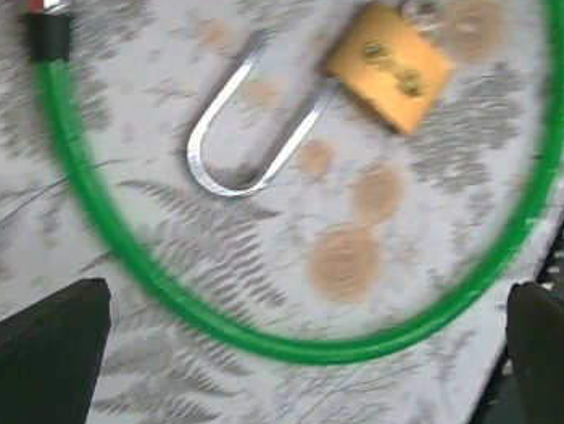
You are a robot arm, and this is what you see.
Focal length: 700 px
To centre the brass padlock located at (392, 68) by extending the frame, which side should I extend, left or right? Format: JSON
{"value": "right"}

Swinging the camera left or right: which one points it more away from the brass padlock? Format: JSON
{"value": "left"}

